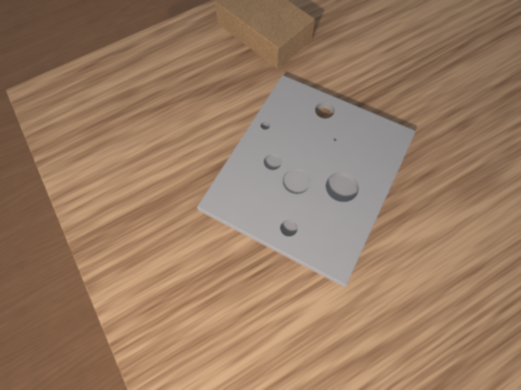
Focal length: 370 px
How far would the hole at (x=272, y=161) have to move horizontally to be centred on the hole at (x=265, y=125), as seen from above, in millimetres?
53

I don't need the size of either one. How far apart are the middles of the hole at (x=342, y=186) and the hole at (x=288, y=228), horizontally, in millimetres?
83

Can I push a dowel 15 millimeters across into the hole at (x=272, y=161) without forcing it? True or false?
True

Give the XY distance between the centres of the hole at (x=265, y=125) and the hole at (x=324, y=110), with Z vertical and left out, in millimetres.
81

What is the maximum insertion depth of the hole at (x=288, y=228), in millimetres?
9

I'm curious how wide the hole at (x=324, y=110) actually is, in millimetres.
25

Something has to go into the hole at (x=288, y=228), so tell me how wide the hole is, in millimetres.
20

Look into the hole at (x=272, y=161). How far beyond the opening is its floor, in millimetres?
7

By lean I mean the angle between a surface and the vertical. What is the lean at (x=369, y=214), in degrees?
90

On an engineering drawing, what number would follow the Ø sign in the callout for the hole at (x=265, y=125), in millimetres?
12

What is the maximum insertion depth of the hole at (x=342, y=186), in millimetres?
12

